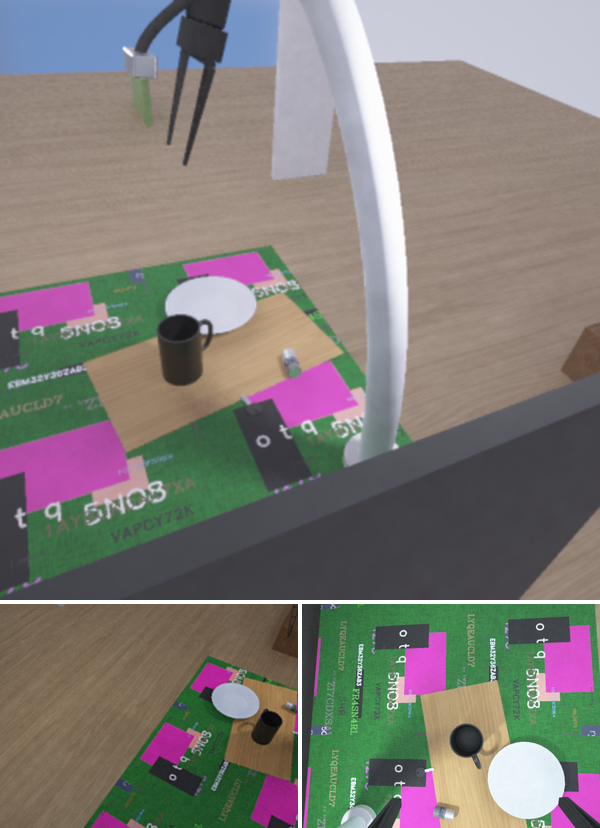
**Question:** The battery at (443, 813) is how far from the camera? Reply in plain English.
**Answer:** The battery at (443, 813) appears at a camera distance of 45.1 cm.

**Question:** how far apart the key at (422, 771) and the battery at (443, 813)
Reply in plain English.
**Answer:** As the crow flies, the key at (422, 771) to the battery at (443, 813) is 11.4 cm.

**Question:** What's the z-distance of the key at (422, 771) from the camera? Reply in plain English.
**Answer:** The depth of the key at (422, 771) is 48.9 cm.

**Question:** Which of the plate at (526, 780) and the spot at (366, 720) is at the front, depth-wise? Reply in plain English.
**Answer:** Comparing the plate at (526, 780) with the spot at (366, 720), the nearer to the camera is the plate at (526, 780).

**Question:** how about the mug at (467, 741), is it farther than 80 cm from the camera
Reply YES or NO.
**Answer:** NO

**Question:** What's the straight distance from the mug at (467, 741) over to the plate at (526, 780)? Reply in plain English.
**Answer:** The mug at (467, 741) and the plate at (526, 780) sit about 17.4 cm from each other.

